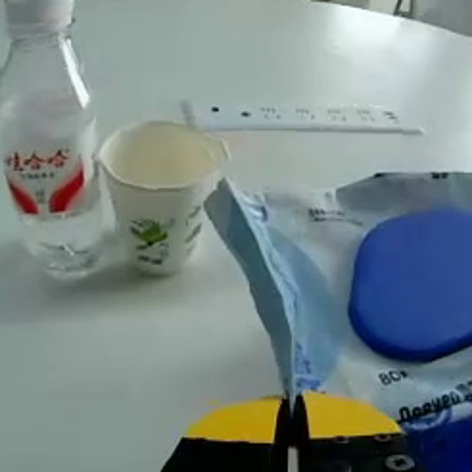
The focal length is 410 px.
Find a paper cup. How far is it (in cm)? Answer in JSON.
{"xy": [162, 167], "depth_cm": 23.8}
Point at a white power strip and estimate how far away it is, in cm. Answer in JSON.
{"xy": [210, 116], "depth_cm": 41.2}
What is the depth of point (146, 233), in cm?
22.5
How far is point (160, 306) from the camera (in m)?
0.24
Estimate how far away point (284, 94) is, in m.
0.48
